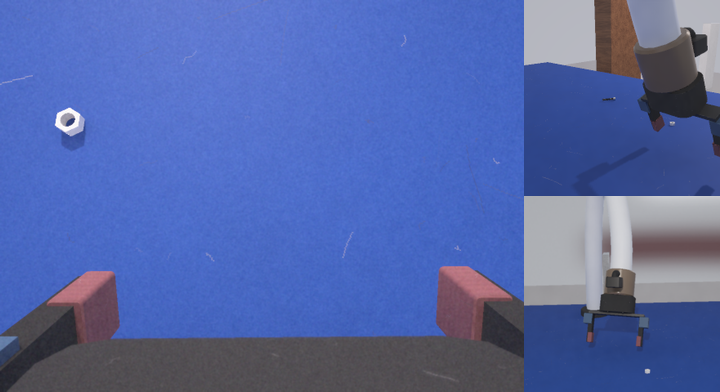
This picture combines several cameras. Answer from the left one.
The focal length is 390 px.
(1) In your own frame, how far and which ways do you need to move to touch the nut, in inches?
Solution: Looks like 3.5 inches left, 2.3 inches up and 2.0 inches forward.
